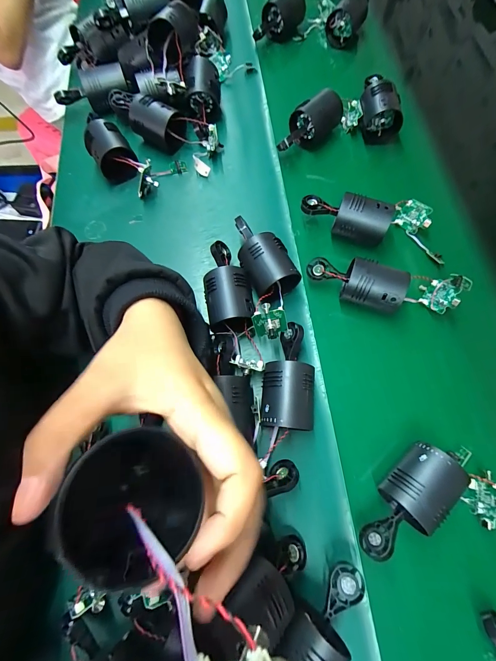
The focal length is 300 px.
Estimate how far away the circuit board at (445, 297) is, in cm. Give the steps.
Endpoints: (419, 303), (470, 279)
Real span ≈ 7.0 cm
Apparent span = sqrt((470 - 419)^2 + (303 - 279)^2) = 56 px
Depth = focal length * real span / apparent span = 300 * 7.0 / 56 = 37.5 cm
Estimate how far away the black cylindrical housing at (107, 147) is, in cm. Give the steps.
Endpoints: (89, 118), (130, 180)
Real span ≈ 10.9 cm
Apparent span = sqrt((130 - 89)^2 + (180 - 118)^2) = 74 px
Depth = focal length * real span / apparent span = 300 * 10.9 / 74 = 44.2 cm
